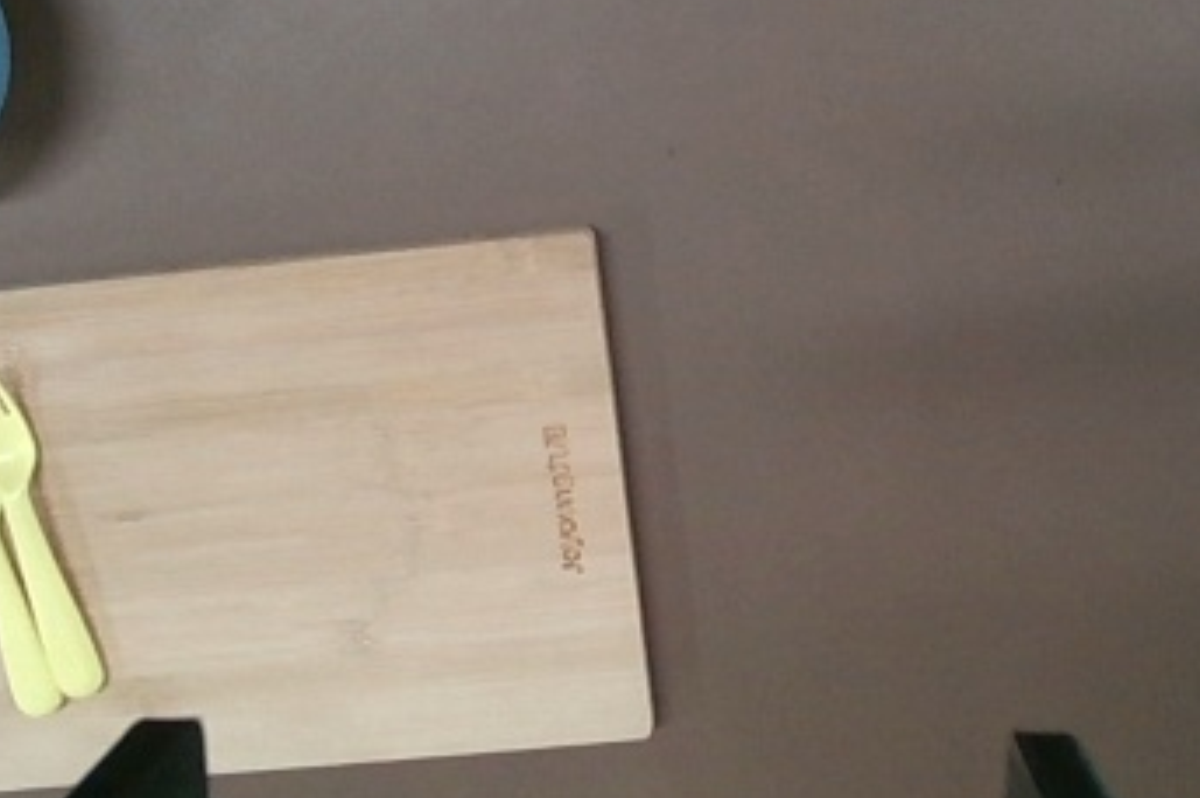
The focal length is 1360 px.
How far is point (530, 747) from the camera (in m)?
0.63
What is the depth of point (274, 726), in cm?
63.2
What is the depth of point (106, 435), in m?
0.60
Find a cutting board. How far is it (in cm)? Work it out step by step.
Location: (337, 498)
Opposite edges: (225, 267), (276, 768)
Apparent span = sqrt((276 - 225)^2 + (768 - 267)^2) = 504 px
Actual span: about 24.0 cm
Depth = focal length * actual span / apparent span = 1360 * 24.0 / 504 = 64.8 cm
